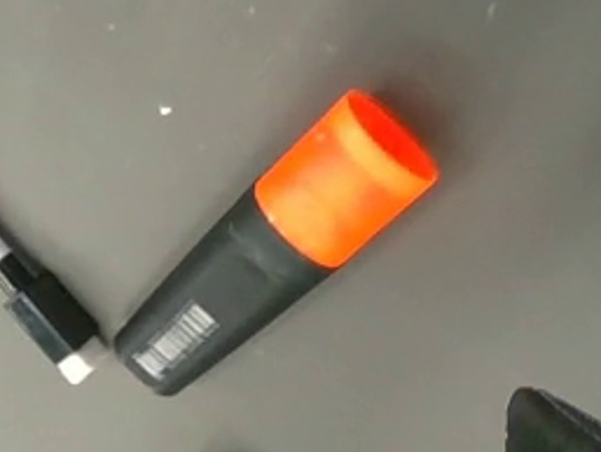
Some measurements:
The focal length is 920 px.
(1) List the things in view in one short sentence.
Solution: There is a black and orange highlighter, a partly visible black and white object, and a dark shape at the lower right edge, all against a grey surface.
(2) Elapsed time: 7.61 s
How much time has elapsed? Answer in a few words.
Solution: 7.61 seconds
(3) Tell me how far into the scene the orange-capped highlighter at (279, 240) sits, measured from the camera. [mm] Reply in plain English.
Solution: Approximately 205 mm.
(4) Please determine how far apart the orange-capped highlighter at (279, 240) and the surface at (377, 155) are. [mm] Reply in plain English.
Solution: Around 32 mm.
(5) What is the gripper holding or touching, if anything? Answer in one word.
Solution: Nothing
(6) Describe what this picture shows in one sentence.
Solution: A highlighter with a black body and an orange cap lies on a plain grey surface, with a small black and white object to its left and a dark shape at the lower right edge.
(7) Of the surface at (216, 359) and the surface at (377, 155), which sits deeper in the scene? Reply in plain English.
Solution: The surface at (216, 359) is the farther one.
